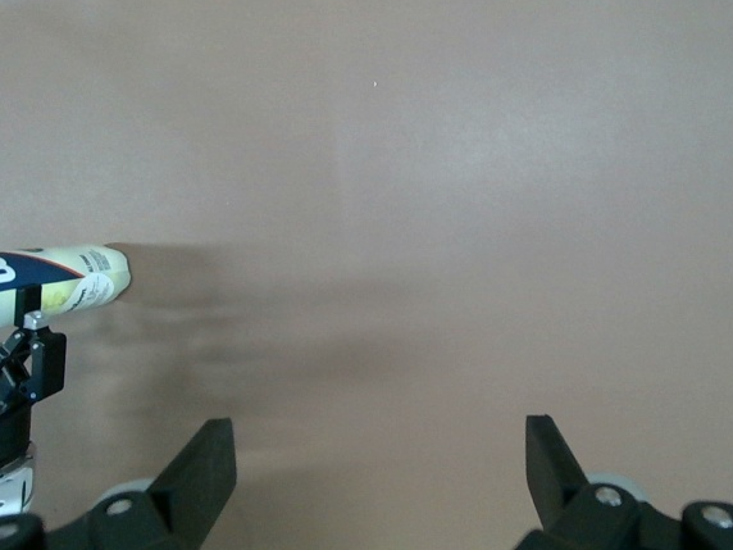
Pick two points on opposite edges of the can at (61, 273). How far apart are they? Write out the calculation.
Physical size ≈ 6.8 cm
Endpoints: (59, 248), (66, 312)
Apparent size = √((66 − 59)² + (312 − 248)²) = 64 px
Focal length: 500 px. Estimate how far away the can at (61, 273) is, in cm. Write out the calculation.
Depth = focal length × physical size / apparent size = 500 × 6.8 / 64 = 53.1 cm
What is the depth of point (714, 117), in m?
0.586
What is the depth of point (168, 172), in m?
0.603
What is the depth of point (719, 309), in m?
0.607
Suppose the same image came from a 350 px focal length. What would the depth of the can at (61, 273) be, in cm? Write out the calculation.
Depth = focal length × physical size / apparent size = 350 × 6.8 / 64 = 37.2 cm
